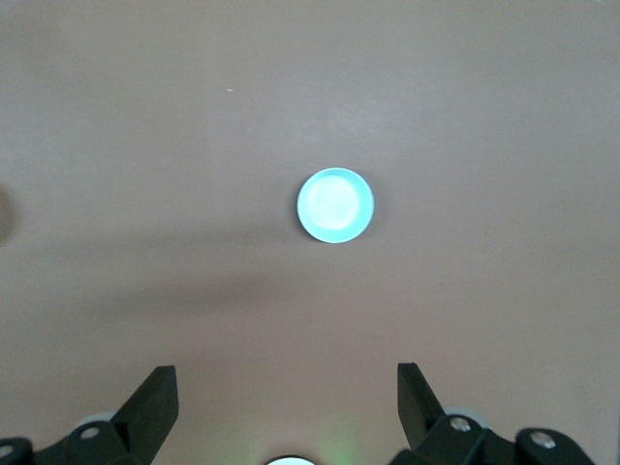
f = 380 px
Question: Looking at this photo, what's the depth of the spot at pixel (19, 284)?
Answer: 62.5 centimeters

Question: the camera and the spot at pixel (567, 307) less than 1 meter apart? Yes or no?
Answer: yes

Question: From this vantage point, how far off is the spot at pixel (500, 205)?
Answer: 65.5 centimeters

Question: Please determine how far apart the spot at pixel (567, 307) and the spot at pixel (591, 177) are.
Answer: 24.1 centimeters

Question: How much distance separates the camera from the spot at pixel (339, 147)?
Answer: 62.3 centimeters

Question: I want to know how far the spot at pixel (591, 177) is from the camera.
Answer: 65.7 centimeters

